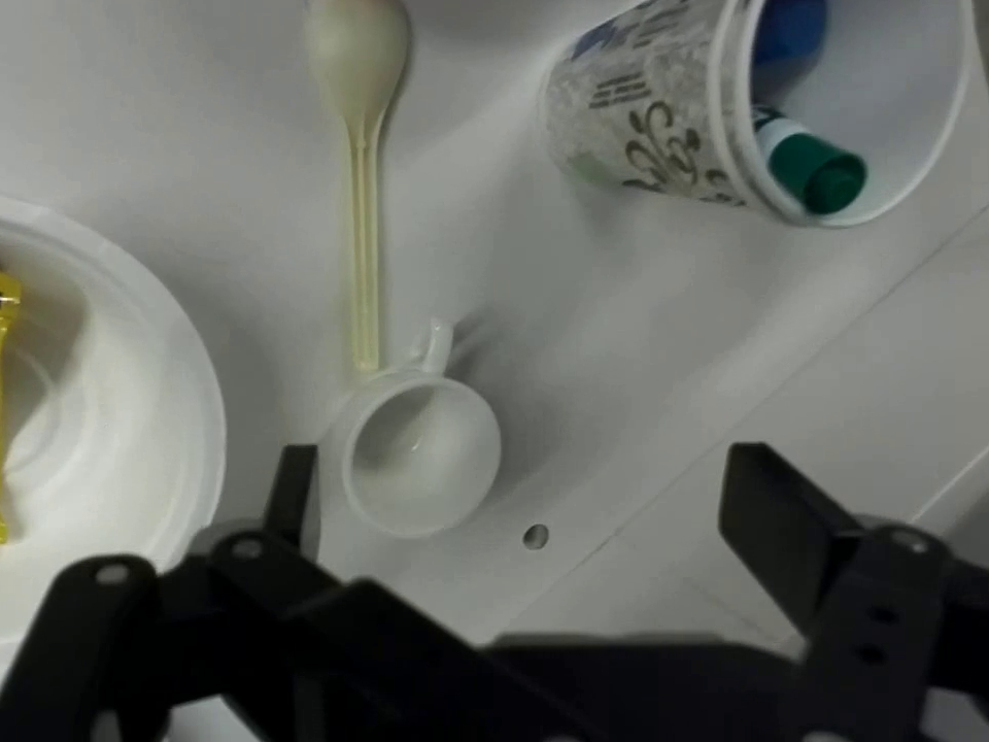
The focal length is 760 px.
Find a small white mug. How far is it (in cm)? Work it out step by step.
Location: (412, 444)
Edge pixels: (352, 506), (478, 395)
Apparent span = sqrt((478 - 352)^2 + (506 - 395)^2) = 168 px
Real span: about 6.2 cm
Distance = focal length * real span / apparent span = 760 * 6.2 / 168 = 28.0 cm
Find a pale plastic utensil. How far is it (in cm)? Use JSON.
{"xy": [357, 29], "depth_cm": 27.2}
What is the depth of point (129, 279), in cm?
22.4
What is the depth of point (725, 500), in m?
0.160
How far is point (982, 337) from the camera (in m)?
0.358
